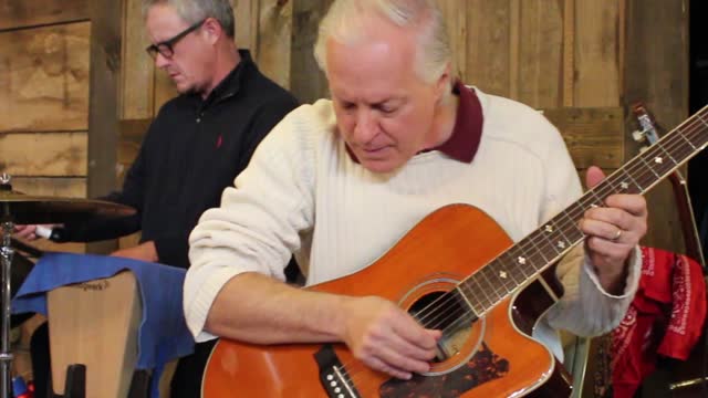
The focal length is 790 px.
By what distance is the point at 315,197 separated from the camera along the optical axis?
55.9 inches

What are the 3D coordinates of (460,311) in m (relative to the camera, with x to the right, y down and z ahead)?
(0.16, 0.17, 1.22)

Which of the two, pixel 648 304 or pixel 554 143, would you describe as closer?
pixel 554 143

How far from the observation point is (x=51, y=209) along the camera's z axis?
188 cm

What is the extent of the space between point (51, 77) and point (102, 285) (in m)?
1.54

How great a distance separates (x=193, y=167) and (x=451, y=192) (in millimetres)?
1032

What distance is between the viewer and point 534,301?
1.28 meters

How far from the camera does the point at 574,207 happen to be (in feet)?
4.03

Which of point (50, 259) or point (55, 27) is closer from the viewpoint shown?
point (50, 259)

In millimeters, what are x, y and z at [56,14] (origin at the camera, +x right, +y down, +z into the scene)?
(-1109, -688, 2959)

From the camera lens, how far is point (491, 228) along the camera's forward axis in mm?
1285

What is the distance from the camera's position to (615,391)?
1812mm

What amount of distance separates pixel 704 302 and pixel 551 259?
697 mm

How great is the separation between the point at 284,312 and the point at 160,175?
1.18 meters

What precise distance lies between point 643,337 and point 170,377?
46.4 inches

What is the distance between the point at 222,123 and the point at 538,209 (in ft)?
3.63

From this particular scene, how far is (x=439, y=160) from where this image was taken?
54.7 inches

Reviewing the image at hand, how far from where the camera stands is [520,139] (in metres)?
1.42

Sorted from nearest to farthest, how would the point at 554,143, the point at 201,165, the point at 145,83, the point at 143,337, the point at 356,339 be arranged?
the point at 356,339
the point at 554,143
the point at 143,337
the point at 201,165
the point at 145,83

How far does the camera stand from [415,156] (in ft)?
4.57

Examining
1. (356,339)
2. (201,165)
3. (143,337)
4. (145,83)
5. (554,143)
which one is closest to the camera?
(356,339)

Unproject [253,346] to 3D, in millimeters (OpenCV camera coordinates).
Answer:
(-159, 234, 1258)

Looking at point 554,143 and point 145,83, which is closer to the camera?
point 554,143
